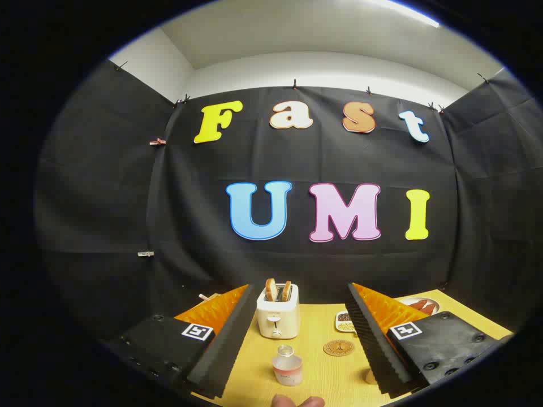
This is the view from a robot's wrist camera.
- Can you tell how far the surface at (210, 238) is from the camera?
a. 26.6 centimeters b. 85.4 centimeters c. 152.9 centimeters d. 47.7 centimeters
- b
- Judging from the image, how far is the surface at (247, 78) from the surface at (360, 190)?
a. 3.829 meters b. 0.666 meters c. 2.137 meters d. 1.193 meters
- d
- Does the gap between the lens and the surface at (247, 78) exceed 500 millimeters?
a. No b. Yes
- b
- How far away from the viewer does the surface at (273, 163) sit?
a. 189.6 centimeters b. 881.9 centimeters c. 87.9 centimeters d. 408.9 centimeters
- c
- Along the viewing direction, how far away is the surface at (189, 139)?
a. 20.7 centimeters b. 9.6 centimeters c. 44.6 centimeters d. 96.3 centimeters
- d
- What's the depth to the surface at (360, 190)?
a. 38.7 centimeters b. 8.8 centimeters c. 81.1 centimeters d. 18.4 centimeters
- c
